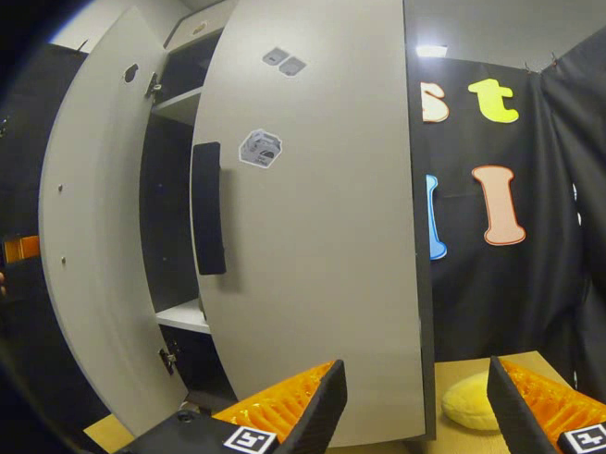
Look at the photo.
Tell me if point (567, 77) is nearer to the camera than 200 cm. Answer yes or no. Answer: yes
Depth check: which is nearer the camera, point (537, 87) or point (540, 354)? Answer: point (540, 354)
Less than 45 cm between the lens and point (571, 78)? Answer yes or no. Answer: no
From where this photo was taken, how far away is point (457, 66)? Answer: 106.5 cm
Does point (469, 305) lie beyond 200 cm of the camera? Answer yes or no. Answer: no
